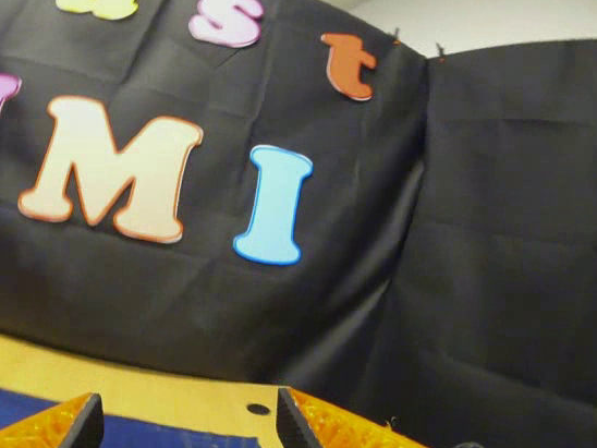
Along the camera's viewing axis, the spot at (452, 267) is 34.3 in out.
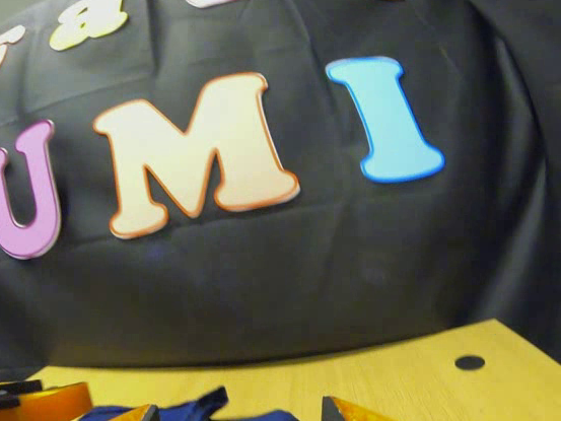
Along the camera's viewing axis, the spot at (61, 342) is 23.4 in out.
